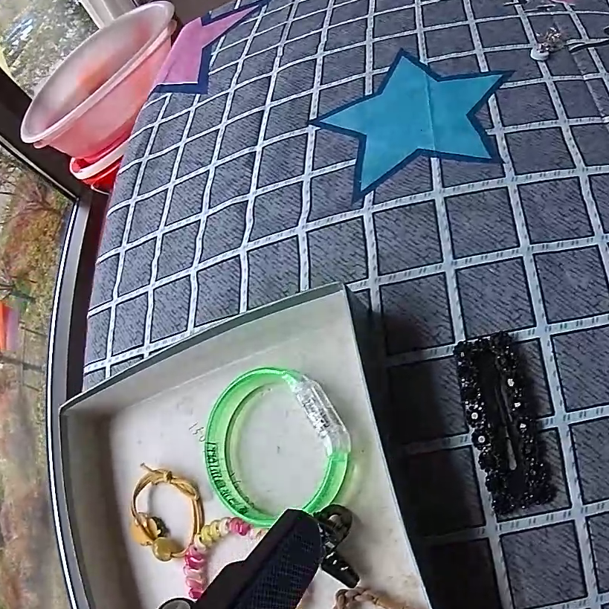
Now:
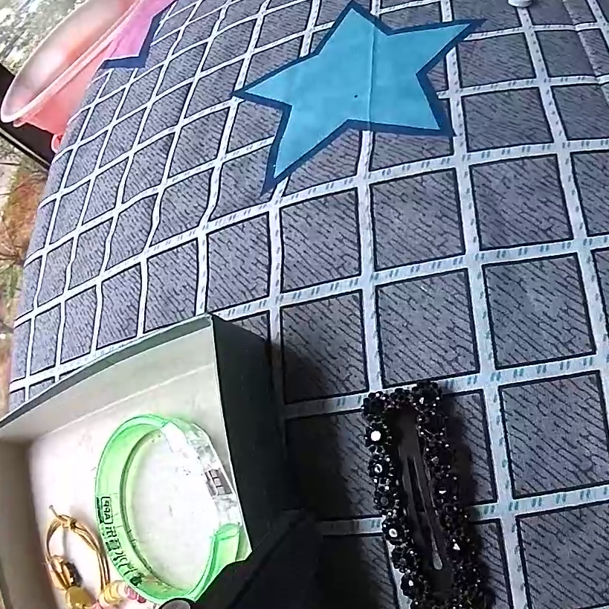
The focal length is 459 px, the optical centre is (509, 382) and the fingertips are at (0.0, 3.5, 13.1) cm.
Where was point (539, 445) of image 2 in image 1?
[581, 374]
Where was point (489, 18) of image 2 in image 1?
[517, 69]
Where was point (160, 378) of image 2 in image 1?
[271, 342]
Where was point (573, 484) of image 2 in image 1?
[607, 400]
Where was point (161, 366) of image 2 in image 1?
[273, 331]
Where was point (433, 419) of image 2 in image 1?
[507, 358]
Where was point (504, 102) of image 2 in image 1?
[536, 137]
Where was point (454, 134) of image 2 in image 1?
[503, 161]
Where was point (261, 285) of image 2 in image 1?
[360, 270]
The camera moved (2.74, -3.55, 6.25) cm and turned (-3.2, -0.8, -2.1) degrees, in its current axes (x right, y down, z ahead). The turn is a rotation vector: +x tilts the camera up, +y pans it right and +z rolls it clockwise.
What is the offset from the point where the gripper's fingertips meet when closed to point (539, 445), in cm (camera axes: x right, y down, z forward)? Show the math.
Same point in image 1: (581, 374)
Lens distortion: small
Without the rotation = (581, 374) rotated by (3.2, 0.8, 2.1) degrees = (588, 351)
Disparity in y = 351 - 445 = -94 px
Pixels from centre = 351 - 382 = -31 px
Depth = (focal length * move down - pixels from centre * move ahead) / disparity = (459 * (-3.55) - (-31) * 6.25) / (-94) = (-1629.45 - (-193.75)) / (-94) = -1435.7 / (-94) = 15.3 cm
Right of the camera = (x - centre x) * depth / focal length = (539 - 509) * 15.3 / 459 = 1.0 cm
Down from the camera = (y - centre y) * depth / focal length = (445 - 382) * 15.3 / 459 = 2.1 cm
Offset = (right, down, depth) - fingertips = (1.0, 2.1, 15.3) - (0.0, 3.5, 13.1) = (1.0, -1.4, 2.2) cm
Between the fingers? no
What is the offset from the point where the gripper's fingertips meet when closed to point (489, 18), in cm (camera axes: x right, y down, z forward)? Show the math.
Same point in image 1: (517, 69)
Lens distortion: too large to triangulate
Depth by eye ≈ 18.5 cm
Right of the camera ≈ -1.0 cm
Down from the camera ≈ -19.1 cm
Offset = (right, down, depth) - fingertips = (-1.0, -19.1, 18.5) - (0.0, 3.5, 13.1) = (-1.0, -22.6, 5.4) cm
Between the fingers? no
